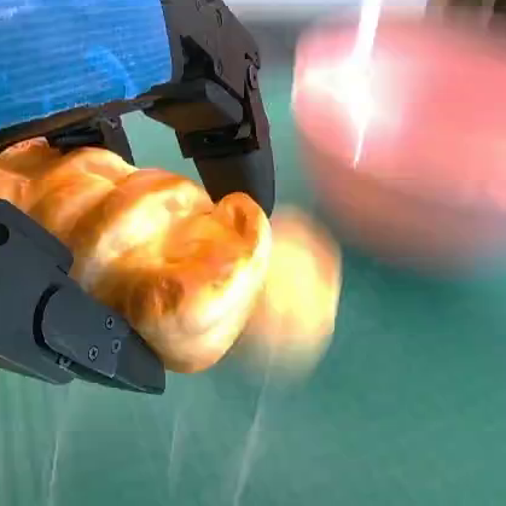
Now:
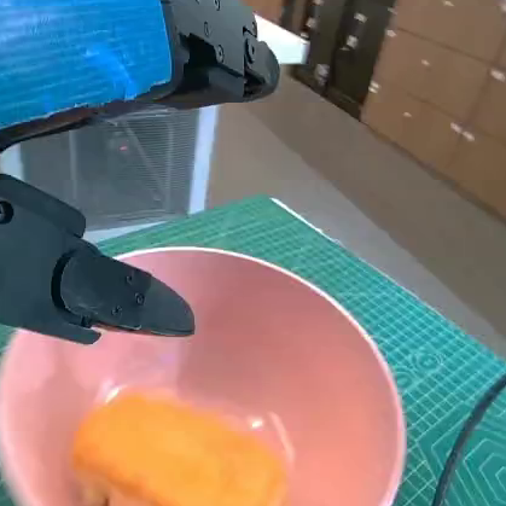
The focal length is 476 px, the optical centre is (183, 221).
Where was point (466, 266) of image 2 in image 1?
out of view
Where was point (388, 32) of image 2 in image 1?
out of view
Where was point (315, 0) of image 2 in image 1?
out of view
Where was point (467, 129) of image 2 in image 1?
out of view
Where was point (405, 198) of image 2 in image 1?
out of view
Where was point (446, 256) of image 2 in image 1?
out of view
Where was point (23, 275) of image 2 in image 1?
on the gripper
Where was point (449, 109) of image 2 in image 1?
out of view
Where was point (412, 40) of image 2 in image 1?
out of view
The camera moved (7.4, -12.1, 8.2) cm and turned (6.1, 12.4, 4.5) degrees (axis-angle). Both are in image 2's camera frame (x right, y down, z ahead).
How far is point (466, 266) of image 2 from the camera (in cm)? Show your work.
Same point in image 1: out of view, so can't triangulate
Depth by eye ≈ 166.1 cm
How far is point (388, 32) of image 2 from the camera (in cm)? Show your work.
Same point in image 1: out of view, so can't triangulate
Depth by eye ≈ 246.1 cm
